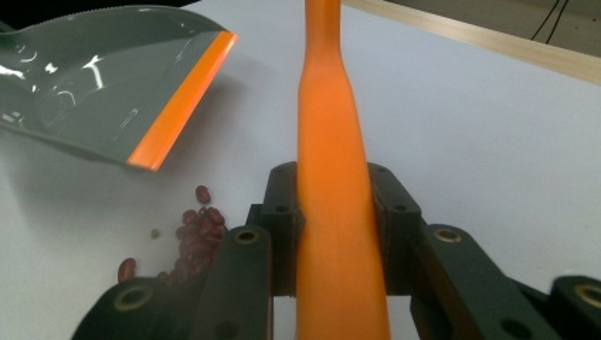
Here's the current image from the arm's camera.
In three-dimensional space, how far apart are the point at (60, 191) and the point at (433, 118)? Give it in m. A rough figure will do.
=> approx 0.29 meters
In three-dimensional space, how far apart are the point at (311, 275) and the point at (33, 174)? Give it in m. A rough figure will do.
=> approx 0.26 meters
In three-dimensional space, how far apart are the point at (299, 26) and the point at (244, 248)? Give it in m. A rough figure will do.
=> approx 0.39 meters
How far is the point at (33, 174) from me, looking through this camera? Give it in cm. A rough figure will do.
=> It's about 24 centimeters away.
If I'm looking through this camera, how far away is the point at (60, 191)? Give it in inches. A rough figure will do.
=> Roughly 9 inches.
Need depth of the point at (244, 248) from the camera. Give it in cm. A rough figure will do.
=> Estimated at 7 centimeters.
